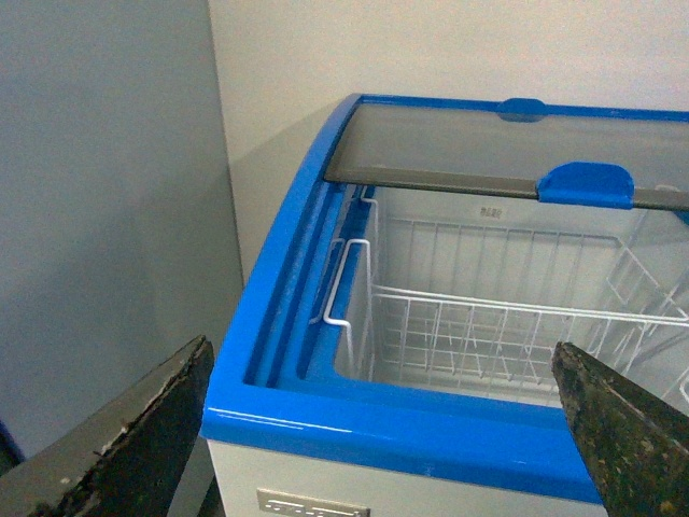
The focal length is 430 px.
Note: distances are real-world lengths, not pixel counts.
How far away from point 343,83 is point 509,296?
471 mm

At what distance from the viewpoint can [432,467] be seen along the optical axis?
0.736ft

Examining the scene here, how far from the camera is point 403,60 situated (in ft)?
2.204

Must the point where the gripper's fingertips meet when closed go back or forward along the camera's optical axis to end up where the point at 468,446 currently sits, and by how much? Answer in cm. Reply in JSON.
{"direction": "forward", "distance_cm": 11.6}

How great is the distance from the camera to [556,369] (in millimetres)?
102

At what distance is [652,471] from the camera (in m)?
0.073

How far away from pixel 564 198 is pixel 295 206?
0.241 m

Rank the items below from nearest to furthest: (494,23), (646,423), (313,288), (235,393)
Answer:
(646,423), (235,393), (313,288), (494,23)

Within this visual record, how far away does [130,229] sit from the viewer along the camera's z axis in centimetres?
54.5

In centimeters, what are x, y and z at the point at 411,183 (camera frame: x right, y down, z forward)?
(6.5, -7.8, 41.3)

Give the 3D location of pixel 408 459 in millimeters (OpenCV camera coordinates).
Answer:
(34, 101, 223)

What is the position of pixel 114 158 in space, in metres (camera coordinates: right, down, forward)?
(-0.271, -0.125, 0.504)

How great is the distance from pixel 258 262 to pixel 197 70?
482 millimetres

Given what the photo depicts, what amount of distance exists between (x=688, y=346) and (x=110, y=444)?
632 millimetres

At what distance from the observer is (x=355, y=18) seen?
65.0cm

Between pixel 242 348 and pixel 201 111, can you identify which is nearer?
pixel 242 348

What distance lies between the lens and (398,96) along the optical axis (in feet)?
2.282

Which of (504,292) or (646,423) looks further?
(504,292)

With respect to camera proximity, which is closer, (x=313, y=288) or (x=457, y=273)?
(x=313, y=288)

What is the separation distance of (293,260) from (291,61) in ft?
1.596

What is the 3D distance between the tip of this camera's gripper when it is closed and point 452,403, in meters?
0.187

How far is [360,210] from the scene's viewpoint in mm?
512

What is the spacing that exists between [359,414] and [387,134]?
1.296ft

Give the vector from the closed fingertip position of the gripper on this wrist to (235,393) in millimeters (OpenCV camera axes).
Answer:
(-71, 52, 143)

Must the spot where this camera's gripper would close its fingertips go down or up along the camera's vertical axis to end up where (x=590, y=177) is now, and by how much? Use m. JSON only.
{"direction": "up", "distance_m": 0.100}

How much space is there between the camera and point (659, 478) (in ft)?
0.235

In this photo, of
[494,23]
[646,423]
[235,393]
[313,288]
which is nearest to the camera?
[646,423]
